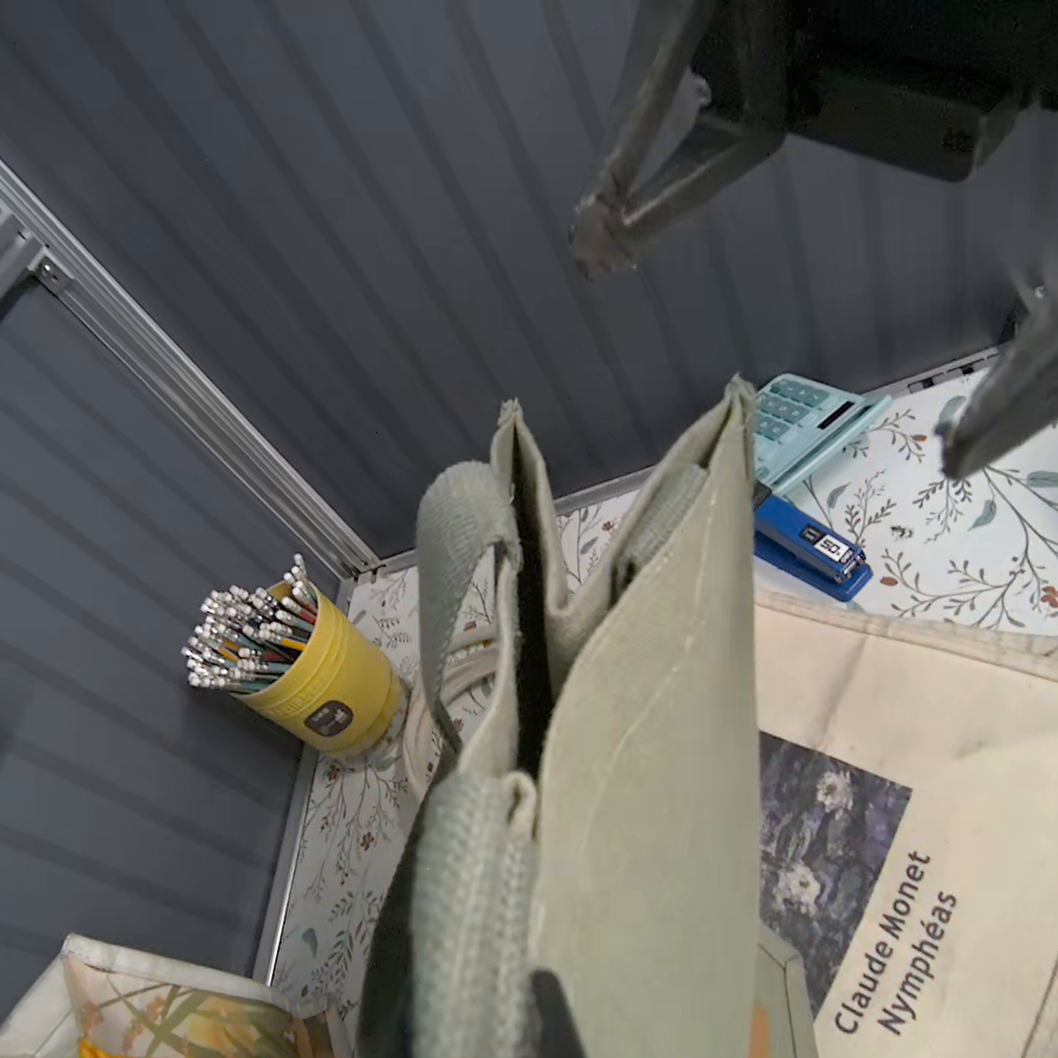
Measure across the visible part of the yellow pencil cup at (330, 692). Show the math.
Physical span ≈ 9.9 cm
Edge pixels: (297, 735), (369, 643)
Span in pixels = sqrt((369 - 297)^2 + (735 - 643)^2) = 117 px
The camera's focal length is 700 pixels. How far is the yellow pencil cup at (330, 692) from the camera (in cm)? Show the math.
Distance from the camera = focal length * physical span / span in pixels = 700 * 9.9 / 117 = 59.2 cm
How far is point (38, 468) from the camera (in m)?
0.565
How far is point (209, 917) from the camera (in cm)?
61.0
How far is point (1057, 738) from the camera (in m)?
0.385
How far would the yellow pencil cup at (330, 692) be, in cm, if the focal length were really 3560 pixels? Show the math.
Distance from the camera = focal length * physical span / span in pixels = 3560 * 9.9 / 117 = 301.2 cm
